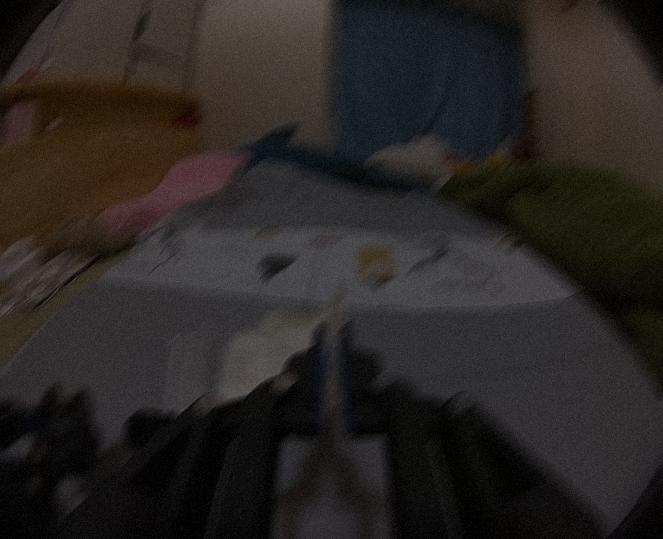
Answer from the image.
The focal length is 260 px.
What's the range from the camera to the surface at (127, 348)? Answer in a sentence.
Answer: Looking through the camera, the surface at (127, 348) is about 8.1 inches away.
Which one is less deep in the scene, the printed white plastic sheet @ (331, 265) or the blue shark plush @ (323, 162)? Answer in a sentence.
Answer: Comparing the printed white plastic sheet @ (331, 265) and the blue shark plush @ (323, 162), the smaller distance from the camera belongs to the printed white plastic sheet.
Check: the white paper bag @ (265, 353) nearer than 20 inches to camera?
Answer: Yes.
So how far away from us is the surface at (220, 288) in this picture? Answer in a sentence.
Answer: The image puts the surface at (220, 288) at a depth of 13.1 inches.
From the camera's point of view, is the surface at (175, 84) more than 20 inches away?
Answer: Yes.
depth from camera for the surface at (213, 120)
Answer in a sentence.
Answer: The surface at (213, 120) appears at a camera distance of 43.0 inches.
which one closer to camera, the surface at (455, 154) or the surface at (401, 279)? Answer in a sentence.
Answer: Of the surface at (455, 154) and the surface at (401, 279), the shallower in depth is the surface at (401, 279).
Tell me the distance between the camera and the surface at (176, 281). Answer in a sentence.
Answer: The depth of the surface at (176, 281) is 13.7 inches.
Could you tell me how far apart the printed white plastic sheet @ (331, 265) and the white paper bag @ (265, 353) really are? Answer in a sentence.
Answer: The white paper bag @ (265, 353) lies at a distance from the printed white plastic sheet @ (331, 265) of about 9.1 inches.
